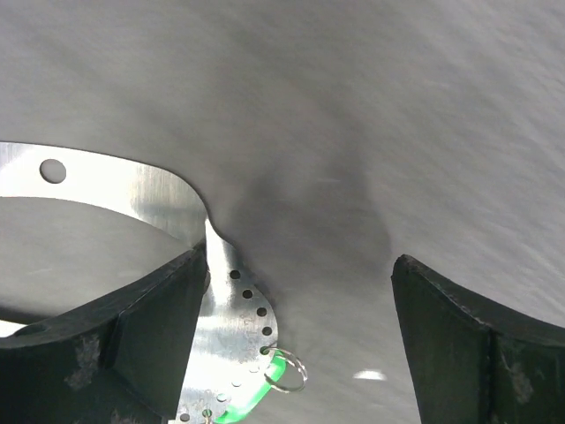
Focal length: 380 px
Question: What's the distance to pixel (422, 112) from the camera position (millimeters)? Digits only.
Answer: 139

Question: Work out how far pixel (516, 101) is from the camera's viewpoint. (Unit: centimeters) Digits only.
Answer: 14

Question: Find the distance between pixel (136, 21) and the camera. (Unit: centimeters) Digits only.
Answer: 12

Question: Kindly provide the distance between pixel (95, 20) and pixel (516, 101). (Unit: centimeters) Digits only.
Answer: 15

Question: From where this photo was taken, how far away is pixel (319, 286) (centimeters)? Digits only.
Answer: 16

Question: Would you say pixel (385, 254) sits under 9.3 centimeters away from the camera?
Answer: No.

